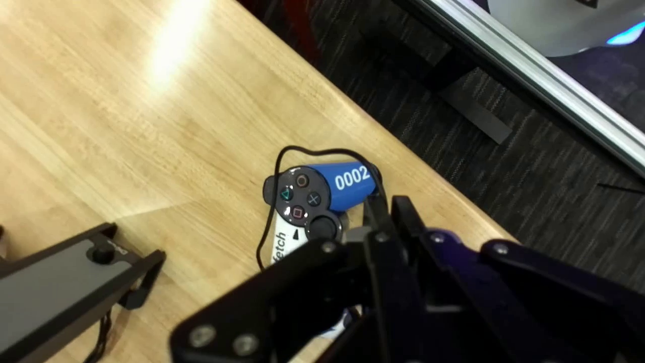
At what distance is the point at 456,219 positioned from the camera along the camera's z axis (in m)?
0.322

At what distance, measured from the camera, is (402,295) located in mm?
91

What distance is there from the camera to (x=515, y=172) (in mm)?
1243

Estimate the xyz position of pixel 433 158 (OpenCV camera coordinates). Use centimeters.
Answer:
(37.6, -7.9, 126.4)

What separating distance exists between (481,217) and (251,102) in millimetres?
226

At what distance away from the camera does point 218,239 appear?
347mm

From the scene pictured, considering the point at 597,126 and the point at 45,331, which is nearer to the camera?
the point at 45,331

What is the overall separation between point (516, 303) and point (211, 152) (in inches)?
11.69

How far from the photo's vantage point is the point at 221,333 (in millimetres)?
84

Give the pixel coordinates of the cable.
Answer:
(320, 153)

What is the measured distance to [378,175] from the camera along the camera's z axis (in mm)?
311

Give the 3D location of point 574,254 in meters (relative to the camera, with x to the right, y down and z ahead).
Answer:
(0.851, 0.246, 1.250)

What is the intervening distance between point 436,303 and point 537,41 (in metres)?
0.383

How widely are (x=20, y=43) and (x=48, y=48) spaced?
0.095 feet

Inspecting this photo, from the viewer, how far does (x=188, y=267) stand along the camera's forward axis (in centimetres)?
35.3

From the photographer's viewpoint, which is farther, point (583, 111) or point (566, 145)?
point (566, 145)

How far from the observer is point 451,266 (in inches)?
4.12

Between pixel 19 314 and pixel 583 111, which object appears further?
pixel 583 111
